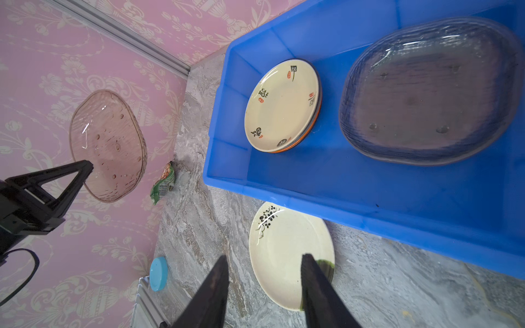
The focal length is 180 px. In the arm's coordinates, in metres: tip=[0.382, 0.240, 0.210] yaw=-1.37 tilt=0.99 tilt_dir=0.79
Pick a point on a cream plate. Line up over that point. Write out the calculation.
Cream plate: pixel (281, 106)
Going straight down, the gripper lands at: (360, 237)
Gap right in the picture ≈ -0.087 m
Gap up in the picture ≈ 0.199 m
Picture right, in the arm's axes = (cos(yaw), sin(yaw)) = (cos(-1.37), sin(-1.37)) = (0.199, -0.980)
Picture up, in the arm's axes = (-sin(yaw), cos(yaw)) = (0.980, 0.199)
Move = gap right · picture right + gap up · picture up = -0.087 · (0.199, -0.980) + 0.199 · (0.980, 0.199) = (0.178, 0.125) m
Goal = tip + move = (0.382, 0.240) + (0.178, 0.125) = (0.560, 0.365) m
Length of the move = √(0.178² + 0.125²) = 0.218 m
Lined up before moving (within 0.02 m)? 0.218 ≥ 0.02, so no
